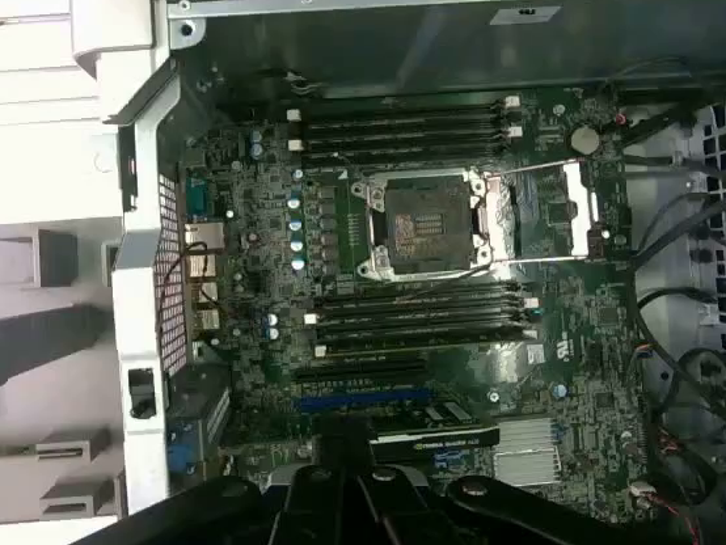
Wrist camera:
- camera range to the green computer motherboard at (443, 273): 0.359 meters.
